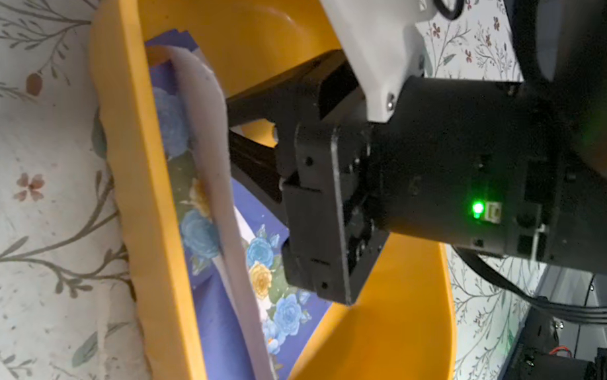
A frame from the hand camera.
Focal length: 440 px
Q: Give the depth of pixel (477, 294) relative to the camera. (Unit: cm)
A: 42 cm
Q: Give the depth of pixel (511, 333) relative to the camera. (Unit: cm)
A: 47 cm
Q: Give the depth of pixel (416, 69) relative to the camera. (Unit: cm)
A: 16 cm
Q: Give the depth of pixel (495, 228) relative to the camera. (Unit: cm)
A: 14 cm
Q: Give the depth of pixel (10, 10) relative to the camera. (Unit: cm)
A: 17 cm
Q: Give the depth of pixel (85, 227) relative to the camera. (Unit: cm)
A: 18 cm
